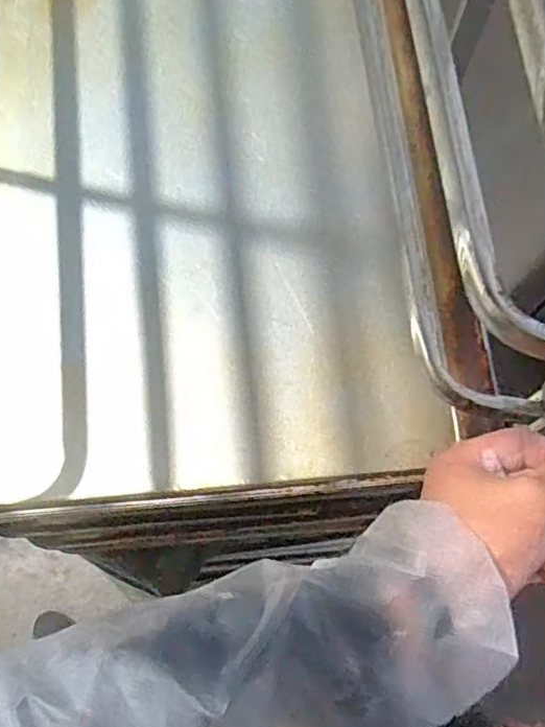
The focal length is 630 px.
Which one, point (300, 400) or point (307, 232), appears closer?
point (300, 400)

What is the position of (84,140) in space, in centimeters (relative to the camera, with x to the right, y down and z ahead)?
(-16.4, -19.1, 56.8)

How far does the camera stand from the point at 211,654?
273 millimetres

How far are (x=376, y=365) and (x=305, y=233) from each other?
5.09 inches

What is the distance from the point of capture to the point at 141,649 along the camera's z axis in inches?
10.76

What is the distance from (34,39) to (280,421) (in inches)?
16.65

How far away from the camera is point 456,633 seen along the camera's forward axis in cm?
27.4

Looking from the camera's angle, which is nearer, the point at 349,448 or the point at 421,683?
the point at 421,683

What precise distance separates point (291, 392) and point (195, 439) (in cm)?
8.3

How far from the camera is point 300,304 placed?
1.696 ft

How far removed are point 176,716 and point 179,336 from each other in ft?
0.963

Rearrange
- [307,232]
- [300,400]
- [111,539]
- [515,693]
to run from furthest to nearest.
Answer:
[515,693] → [307,232] → [300,400] → [111,539]

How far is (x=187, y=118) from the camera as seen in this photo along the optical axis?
0.579 metres

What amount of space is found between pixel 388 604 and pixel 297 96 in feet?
1.541

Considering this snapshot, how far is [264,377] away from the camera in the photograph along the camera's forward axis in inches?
19.40

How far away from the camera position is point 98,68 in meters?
0.596

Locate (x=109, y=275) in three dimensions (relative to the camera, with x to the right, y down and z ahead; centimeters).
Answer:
(-13.4, -7.0, 52.2)

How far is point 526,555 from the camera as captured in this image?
11.07 inches

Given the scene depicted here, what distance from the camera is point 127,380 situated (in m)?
0.495

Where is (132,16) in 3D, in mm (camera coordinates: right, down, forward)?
(-130, -314, 617)

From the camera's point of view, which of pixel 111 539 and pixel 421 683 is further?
pixel 111 539

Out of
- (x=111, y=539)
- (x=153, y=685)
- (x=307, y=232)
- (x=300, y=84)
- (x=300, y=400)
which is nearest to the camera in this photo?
(x=153, y=685)

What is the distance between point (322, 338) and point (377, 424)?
81 millimetres
